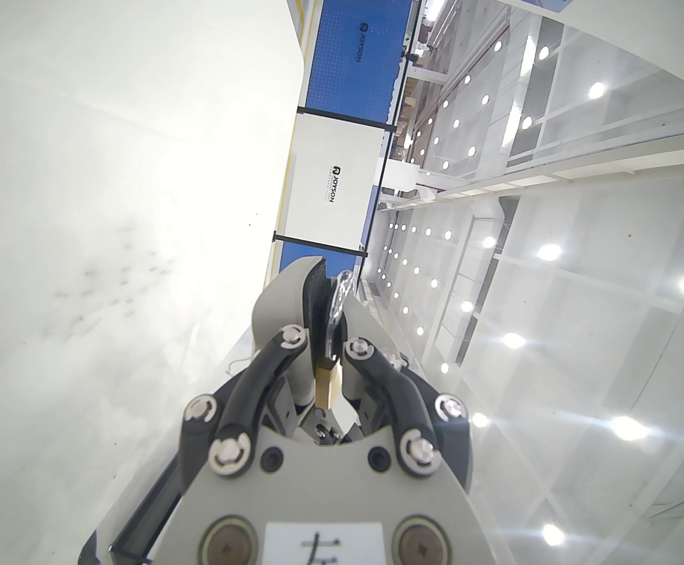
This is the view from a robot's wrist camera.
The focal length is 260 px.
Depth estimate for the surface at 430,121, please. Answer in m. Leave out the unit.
6.476

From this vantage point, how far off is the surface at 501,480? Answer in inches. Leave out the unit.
150.4

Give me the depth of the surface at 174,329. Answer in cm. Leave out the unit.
27.8

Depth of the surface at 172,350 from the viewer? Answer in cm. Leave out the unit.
28.5

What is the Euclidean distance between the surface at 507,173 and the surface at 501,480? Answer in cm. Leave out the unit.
509.2

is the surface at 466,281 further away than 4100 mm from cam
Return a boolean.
true

